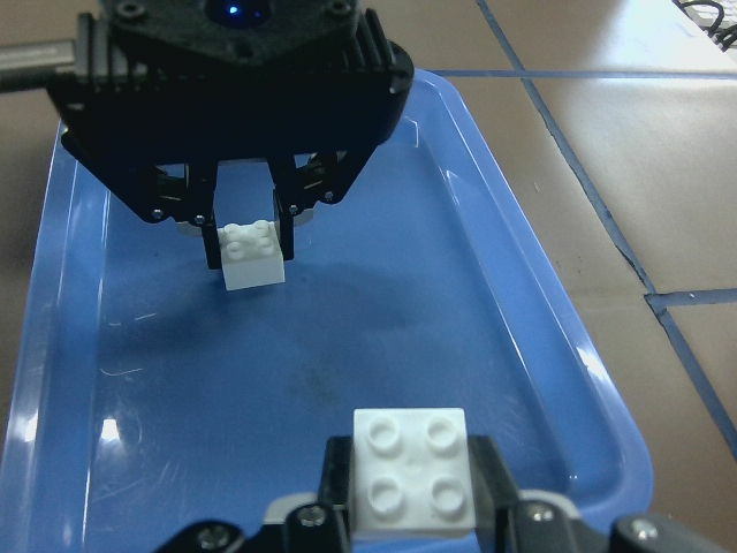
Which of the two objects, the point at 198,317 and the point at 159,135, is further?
the point at 198,317

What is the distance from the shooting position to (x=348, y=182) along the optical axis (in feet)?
0.845

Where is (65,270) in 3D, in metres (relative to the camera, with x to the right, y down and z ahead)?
(-0.151, -0.003, 0.264)

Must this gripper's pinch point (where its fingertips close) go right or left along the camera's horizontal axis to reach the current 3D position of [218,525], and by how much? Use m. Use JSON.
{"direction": "left", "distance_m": 0.042}

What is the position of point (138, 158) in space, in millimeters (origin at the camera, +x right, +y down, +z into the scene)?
(-68, -34, 156)

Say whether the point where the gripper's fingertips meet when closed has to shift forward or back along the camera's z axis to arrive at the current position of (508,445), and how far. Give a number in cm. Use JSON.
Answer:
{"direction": "forward", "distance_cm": 10.2}

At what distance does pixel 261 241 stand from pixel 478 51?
31.6 cm

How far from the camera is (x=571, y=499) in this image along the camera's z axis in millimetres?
240

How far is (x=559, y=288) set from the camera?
0.934ft

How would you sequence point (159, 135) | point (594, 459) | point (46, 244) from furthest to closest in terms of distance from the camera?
1. point (46, 244)
2. point (594, 459)
3. point (159, 135)

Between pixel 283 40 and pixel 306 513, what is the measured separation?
0.106 meters

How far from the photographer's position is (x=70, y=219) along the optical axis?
11.15 inches

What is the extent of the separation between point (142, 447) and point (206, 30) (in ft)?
0.622

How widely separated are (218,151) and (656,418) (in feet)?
0.840

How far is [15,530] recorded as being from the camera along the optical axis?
0.190 m

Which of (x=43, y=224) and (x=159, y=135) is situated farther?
(x=43, y=224)

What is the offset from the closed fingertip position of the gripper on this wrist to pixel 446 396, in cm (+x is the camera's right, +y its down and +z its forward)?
(2.7, 0.4, 11.4)

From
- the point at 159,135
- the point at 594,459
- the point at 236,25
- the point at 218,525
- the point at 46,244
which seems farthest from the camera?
the point at 46,244

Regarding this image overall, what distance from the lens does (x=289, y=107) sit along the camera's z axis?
0.138 metres

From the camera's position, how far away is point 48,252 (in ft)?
0.872

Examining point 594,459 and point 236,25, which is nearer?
point 236,25

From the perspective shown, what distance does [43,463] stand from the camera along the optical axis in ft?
0.699

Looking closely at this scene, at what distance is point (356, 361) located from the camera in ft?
0.920

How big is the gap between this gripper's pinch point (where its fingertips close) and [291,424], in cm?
10.8

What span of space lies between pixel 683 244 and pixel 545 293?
15.0 centimetres

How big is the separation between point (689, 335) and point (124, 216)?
13.57 inches

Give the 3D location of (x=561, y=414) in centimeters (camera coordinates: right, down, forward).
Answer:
(9.4, 6.8, 26.5)
